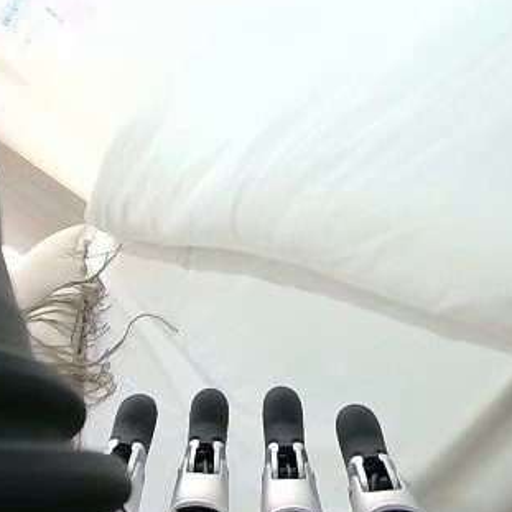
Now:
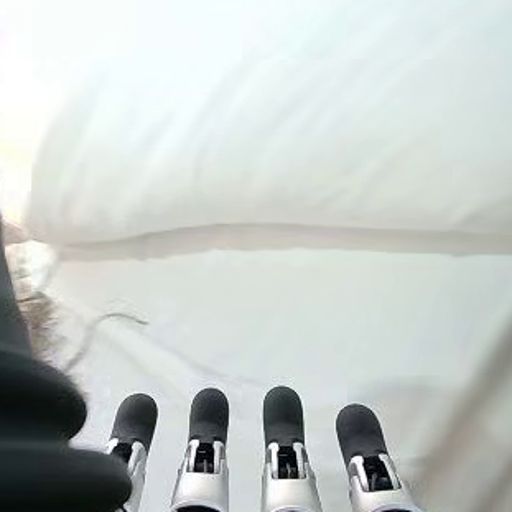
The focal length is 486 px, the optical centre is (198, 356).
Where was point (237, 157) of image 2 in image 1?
[270, 202]
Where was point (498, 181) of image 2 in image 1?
[484, 282]
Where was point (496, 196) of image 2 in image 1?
[482, 294]
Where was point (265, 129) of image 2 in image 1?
[297, 182]
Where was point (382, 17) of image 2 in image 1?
[418, 98]
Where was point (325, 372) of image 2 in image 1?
[310, 418]
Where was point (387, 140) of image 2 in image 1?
[395, 221]
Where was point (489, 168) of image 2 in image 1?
[479, 268]
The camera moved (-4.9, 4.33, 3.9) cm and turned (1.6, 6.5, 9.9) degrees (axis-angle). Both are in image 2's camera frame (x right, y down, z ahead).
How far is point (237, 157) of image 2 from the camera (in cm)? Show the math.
In image 1: (270, 202)
Lens distortion: small
Without the rotation = (270, 202) rotated by (-1.6, -6.5, -9.9) degrees = (188, 213)
Disparity in y = 213 − 157 = 56 px
Pixels from centre = 213 − 356 = -143 px
Depth = (focal length × move down − pixels from centre × move ahead) ÷ disparity = (486 × 4.33 − (-143) × 3.9) ÷ 56 = (2104.38 − (-557.7)) ÷ 56 = 2662.08 ÷ 56 = 47.5 cm
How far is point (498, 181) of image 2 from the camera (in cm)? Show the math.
In image 1: (484, 282)
Lens distortion: small
Without the rotation = (484, 282) rotated by (-1.6, -6.5, -9.9) degrees = (399, 259)
Disparity in x = 399 − 498 = -99 px
Pixels from centre = 399 − 198 = 201 px
Depth = (focal length × move right − pixels from centre × move ahead) ÷ disparity = (486 × (-4.9) − 201 × 3.9) ÷ (-99) = (-2381.4 − 783.9) ÷ (-99) = -3165.3 ÷ (-99) = 32.0 cm
